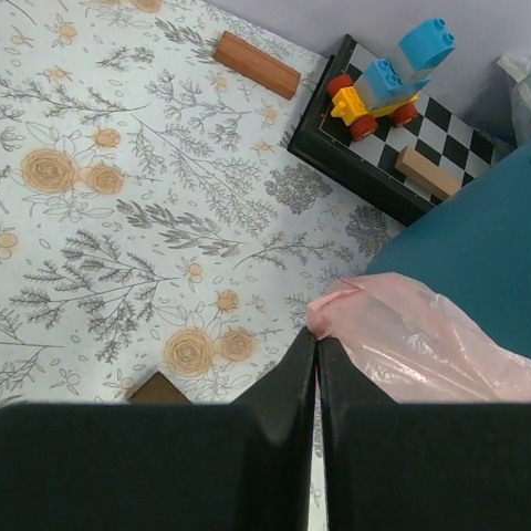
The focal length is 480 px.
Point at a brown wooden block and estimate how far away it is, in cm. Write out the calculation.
Position in the image: (236, 54)
Opposite edges: (217, 43), (296, 88)
Size in the image = sqrt((296 - 217)**2 + (88 - 43)**2) = 91 px
True size ~ 9.0 cm
Depth = focal length * true size / size in the image = 480 * 9.0 / 91 = 47.5 cm
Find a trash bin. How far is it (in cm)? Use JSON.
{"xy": [500, 249], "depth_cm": 27.4}
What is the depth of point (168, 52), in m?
0.460
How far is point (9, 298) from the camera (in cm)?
33.6
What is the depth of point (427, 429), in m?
0.033
